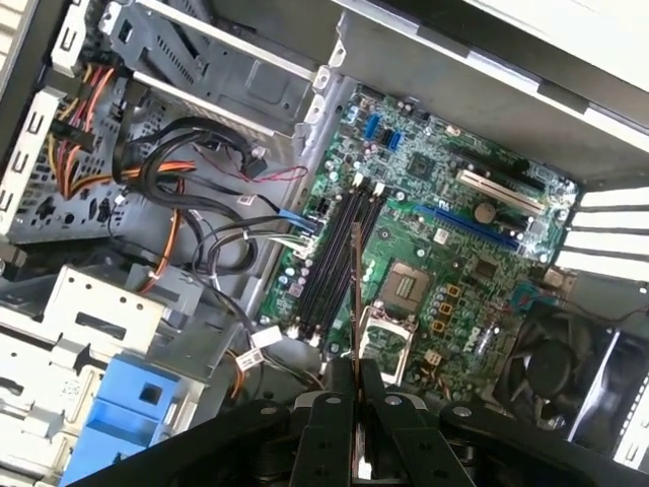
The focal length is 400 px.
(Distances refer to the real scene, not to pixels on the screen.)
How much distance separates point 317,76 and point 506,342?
314mm

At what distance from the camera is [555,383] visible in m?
0.283

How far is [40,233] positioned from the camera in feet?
0.836

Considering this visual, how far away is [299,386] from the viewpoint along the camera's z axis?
1.284 ft

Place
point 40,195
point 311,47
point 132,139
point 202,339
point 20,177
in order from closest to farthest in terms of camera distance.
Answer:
point 20,177 < point 40,195 < point 202,339 < point 132,139 < point 311,47

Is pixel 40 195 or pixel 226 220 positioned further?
pixel 226 220

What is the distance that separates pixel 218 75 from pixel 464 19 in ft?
0.775

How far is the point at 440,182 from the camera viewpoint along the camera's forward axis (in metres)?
0.378

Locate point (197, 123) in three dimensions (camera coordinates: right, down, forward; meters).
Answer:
(-0.087, -0.085, 0.273)

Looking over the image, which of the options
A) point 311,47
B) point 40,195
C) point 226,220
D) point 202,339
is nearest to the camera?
point 40,195

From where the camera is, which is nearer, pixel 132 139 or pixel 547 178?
pixel 132 139

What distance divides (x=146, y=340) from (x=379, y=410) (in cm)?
16.6

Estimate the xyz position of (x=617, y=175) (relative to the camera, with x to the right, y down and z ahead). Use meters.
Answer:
(0.254, -0.063, 0.344)

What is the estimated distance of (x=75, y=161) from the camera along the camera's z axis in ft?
0.858

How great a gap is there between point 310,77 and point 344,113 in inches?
5.61

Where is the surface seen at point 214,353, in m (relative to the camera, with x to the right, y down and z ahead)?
(-0.076, 0.073, 0.275)

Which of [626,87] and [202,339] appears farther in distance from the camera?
[202,339]

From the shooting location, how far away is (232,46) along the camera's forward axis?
0.225 meters

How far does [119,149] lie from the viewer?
242 mm

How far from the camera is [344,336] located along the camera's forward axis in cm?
38.3

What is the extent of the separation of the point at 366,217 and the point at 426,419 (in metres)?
0.270

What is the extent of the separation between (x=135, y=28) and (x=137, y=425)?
9.15 inches

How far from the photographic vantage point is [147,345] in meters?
0.228
